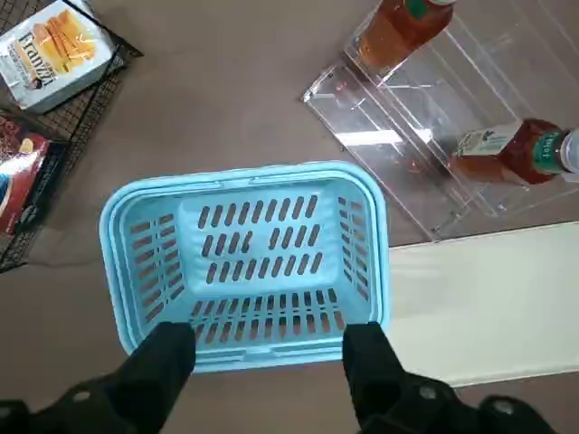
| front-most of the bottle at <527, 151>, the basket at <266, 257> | The bottle. |
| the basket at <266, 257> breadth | 317 millimeters. |
